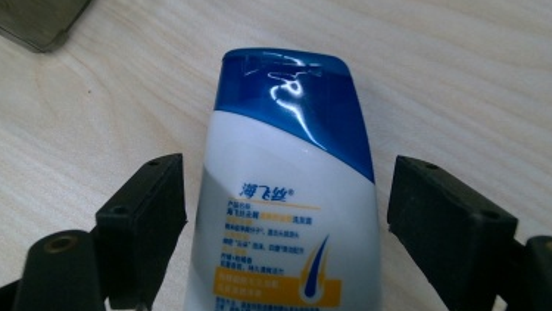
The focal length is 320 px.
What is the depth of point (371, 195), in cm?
9.0
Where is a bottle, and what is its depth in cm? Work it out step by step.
Position in the image: (284, 267)
Endpoints: (202, 187), (373, 187)
Apparent span = 373 - 202 = 171 px
Physical span ≈ 4.8 cm
Distance = focal length × physical span / apparent span = 320 × 4.8 / 171 = 9.0 cm
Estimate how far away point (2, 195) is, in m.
0.129
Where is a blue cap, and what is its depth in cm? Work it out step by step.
Position in the image: (287, 87)
Endpoints: (224, 60), (364, 124)
Apparent span = √((364 - 224)² + (124 - 60)²) = 154 px
Physical span ≈ 4.6 cm
Distance = focal length × physical span / apparent span = 320 × 4.6 / 154 = 9.6 cm
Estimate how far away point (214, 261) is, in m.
0.088
